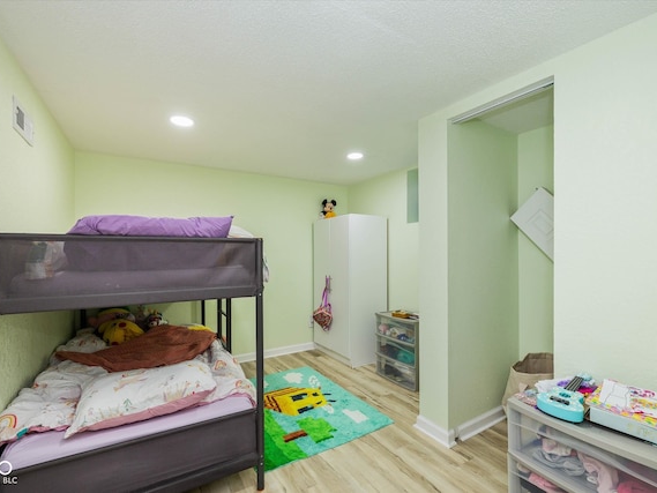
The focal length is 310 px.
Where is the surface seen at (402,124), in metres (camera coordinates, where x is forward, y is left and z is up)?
(2.36, -0.57, 0.95)

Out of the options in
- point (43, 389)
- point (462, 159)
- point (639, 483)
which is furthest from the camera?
point (462, 159)

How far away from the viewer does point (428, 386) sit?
2.23 m

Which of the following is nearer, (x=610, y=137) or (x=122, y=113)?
(x=610, y=137)

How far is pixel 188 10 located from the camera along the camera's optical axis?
1.24m

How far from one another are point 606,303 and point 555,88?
1107mm

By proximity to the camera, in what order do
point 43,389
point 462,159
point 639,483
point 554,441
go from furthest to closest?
1. point 462,159
2. point 43,389
3. point 554,441
4. point 639,483

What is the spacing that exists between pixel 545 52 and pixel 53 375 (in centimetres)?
317

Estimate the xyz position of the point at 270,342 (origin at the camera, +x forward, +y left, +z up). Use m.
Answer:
(3.90, 0.73, -1.21)

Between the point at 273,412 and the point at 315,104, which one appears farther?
the point at 273,412

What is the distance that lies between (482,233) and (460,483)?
63.2 inches

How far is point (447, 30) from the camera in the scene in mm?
1356

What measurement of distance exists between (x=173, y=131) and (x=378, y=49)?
1.79 metres

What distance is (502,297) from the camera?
2.44 metres

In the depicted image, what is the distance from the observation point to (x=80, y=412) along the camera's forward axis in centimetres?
142

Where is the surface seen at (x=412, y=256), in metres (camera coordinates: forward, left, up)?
(3.46, -0.96, -0.12)

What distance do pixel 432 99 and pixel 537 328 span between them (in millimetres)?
1972

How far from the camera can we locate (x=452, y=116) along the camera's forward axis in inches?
81.2

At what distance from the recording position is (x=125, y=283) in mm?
1387

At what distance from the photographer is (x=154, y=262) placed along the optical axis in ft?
4.76

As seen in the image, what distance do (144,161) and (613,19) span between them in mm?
3699

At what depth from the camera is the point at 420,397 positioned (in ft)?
7.52

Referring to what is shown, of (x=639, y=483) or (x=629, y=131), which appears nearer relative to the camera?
(x=639, y=483)
